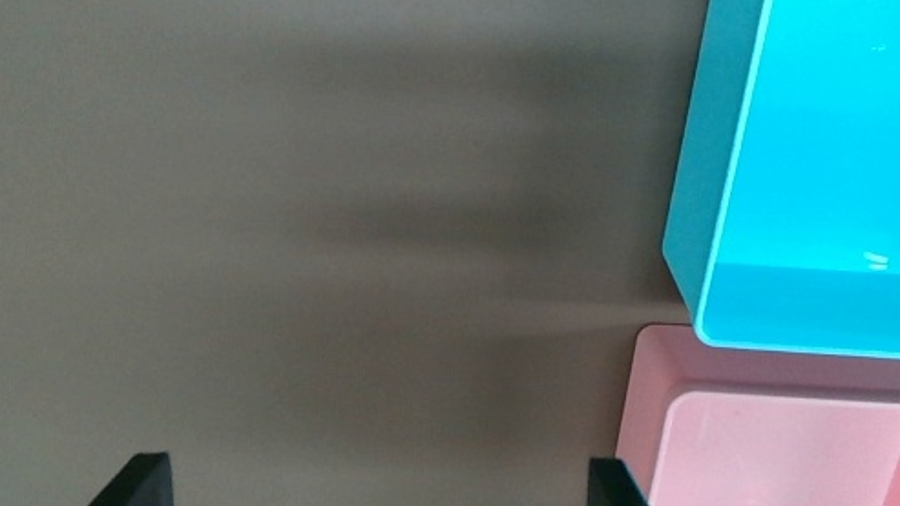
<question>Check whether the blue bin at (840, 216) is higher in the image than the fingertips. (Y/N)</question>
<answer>Y</answer>
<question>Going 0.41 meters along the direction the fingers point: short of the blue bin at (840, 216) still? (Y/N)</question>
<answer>N</answer>
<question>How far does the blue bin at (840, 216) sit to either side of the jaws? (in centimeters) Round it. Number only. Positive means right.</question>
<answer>29</answer>
